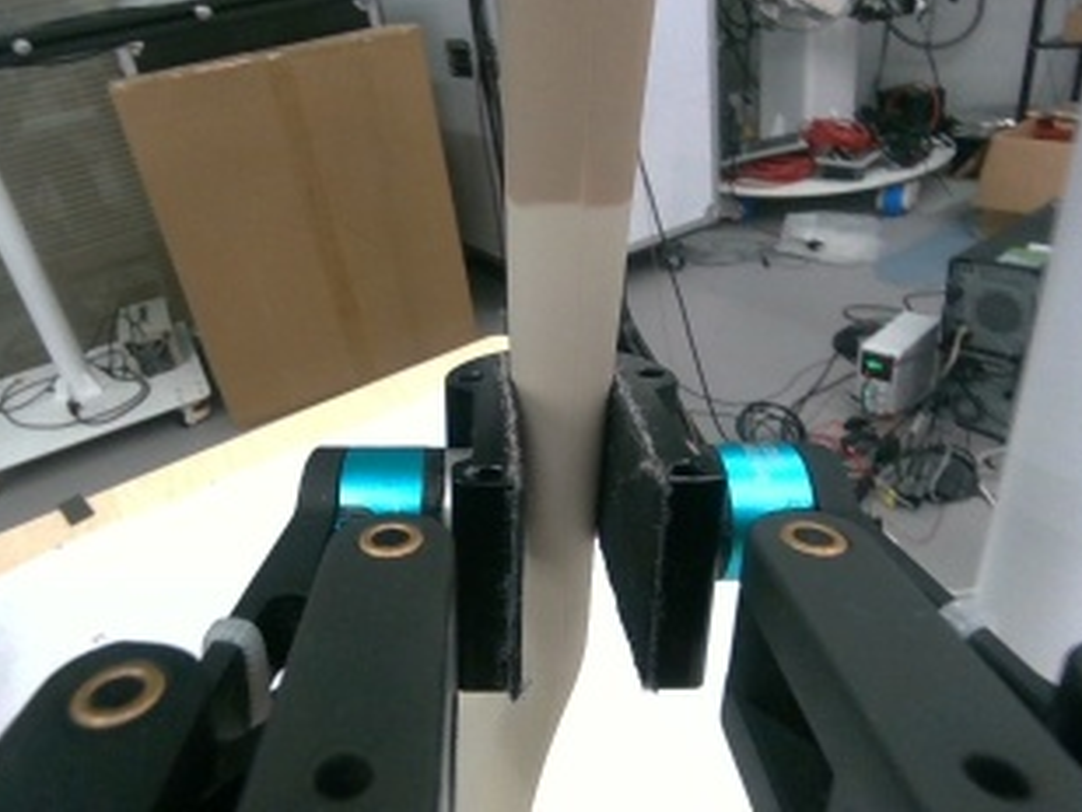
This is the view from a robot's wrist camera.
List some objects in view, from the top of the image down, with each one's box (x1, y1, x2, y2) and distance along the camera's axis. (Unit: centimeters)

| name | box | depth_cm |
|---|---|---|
| white pole | [760, 18, 861, 136] | 267.1 |
| brown cardboard box | [112, 28, 476, 427] | 187.4 |
| brown cardboard box | [977, 119, 1075, 214] | 213.7 |
| white wheeled base | [721, 144, 956, 217] | 253.4 |
| white power supply box | [858, 312, 938, 416] | 152.3 |

